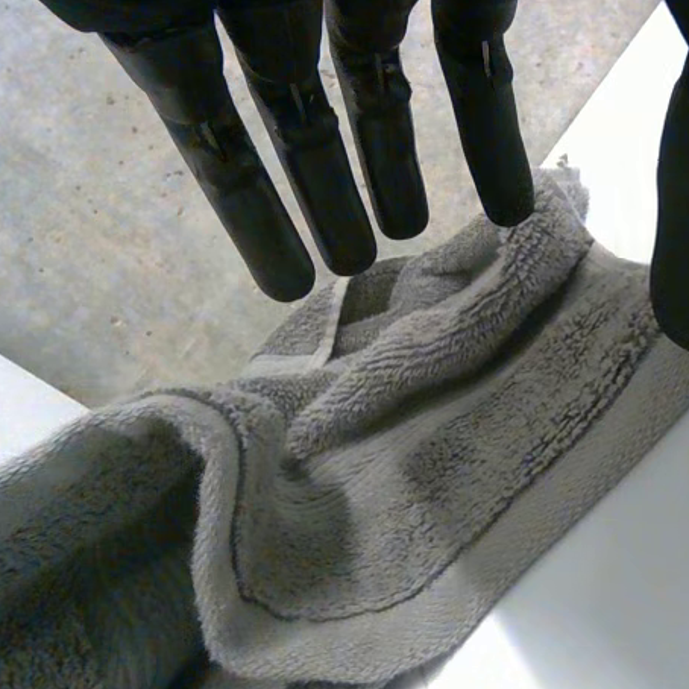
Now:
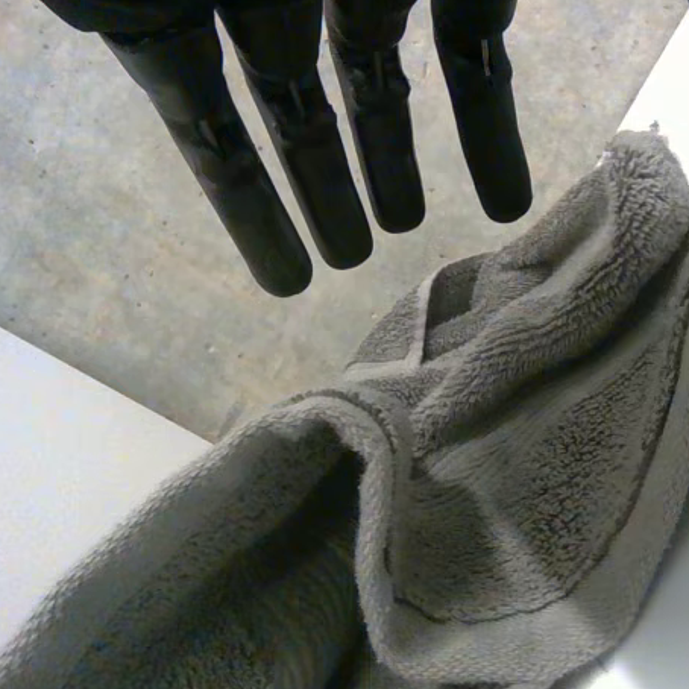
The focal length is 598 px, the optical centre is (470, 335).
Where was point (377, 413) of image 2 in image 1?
[228, 413]
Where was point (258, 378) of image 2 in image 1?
[165, 358]
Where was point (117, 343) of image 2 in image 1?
[13, 308]
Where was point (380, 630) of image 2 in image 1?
[213, 627]
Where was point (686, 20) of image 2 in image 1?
[629, 50]
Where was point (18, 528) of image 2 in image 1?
out of view
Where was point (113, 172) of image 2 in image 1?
[24, 127]
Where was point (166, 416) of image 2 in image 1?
[61, 389]
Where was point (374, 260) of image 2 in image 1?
hidden
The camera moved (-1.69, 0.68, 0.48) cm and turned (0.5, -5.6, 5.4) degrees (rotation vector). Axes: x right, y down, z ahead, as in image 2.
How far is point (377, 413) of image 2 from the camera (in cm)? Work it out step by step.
Match in image 1: (228, 413)
Lens distortion: small
Corrected for the turn = (228, 413) rotated by (-0.5, 5.6, -5.4) degrees = (302, 435)
Disparity in x = 302 - 377 = -75 px
Pixels from centre = 302 - 470 = -168 px
Depth = (focal length * move right - pixels from centre * move ahead) / disparity = (598 * (-1.69) - (-168) * 0.48) / (-75) = (-1010.62 - (-80.64)) / (-75) = -929.98 / (-75) = 12.4 cm
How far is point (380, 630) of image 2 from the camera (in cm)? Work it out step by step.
Match in image 1: (213, 627)
Lens distortion: small
Corrected for the turn = (213, 627) rotated by (-0.5, 5.6, -5.4) degrees = (306, 643)
Disparity in x = 306 - 380 = -74 px
Pixels from centre = 306 - 470 = -164 px
Depth = (focal length * move right - pixels from centre * move ahead) / disparity = (598 * (-1.69) - (-164) * 0.48) / (-74) = (-1010.62 - (-78.72)) / (-74) = -931.9 / (-74) = 12.6 cm
